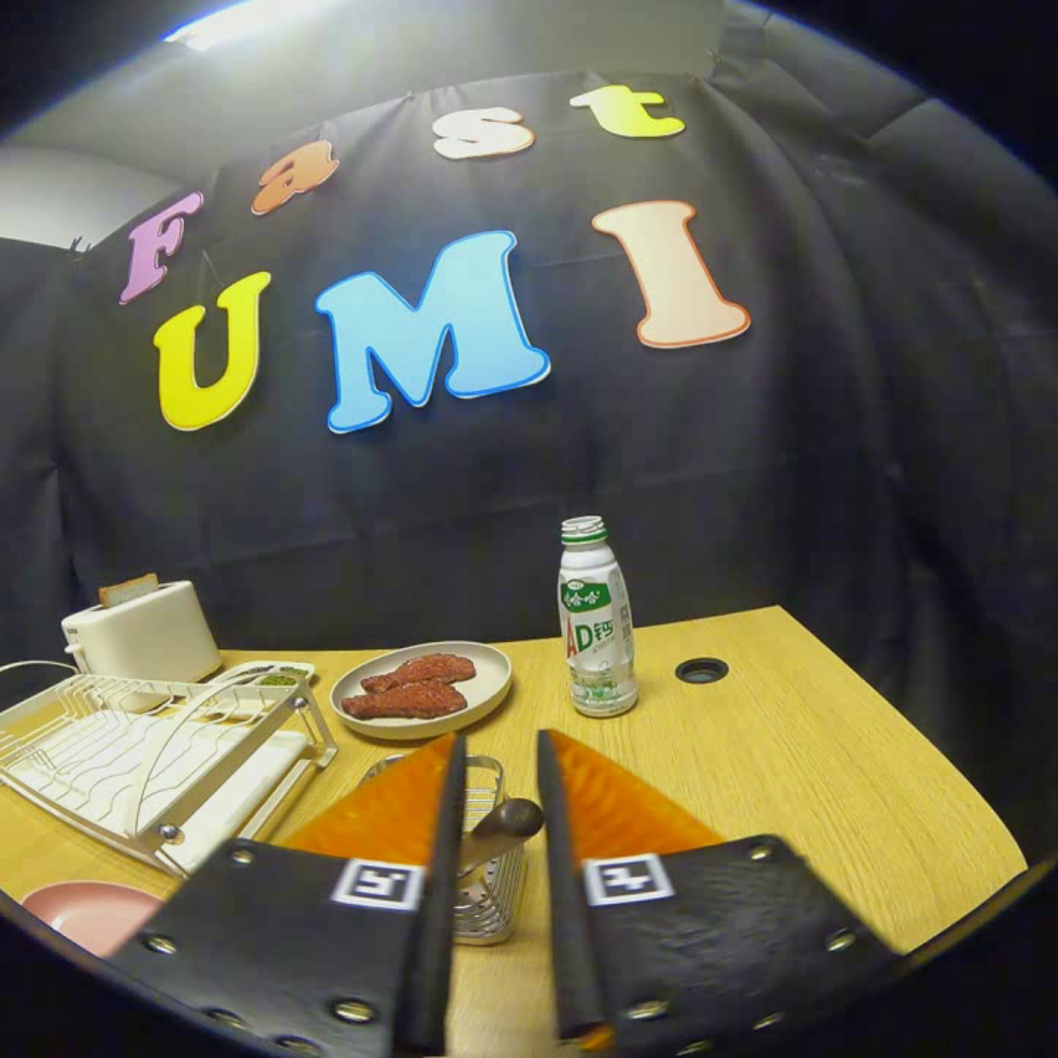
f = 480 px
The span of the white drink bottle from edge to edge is 0.06 m.
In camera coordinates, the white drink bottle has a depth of 0.39 m.
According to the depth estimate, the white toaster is 0.52 m from the camera.
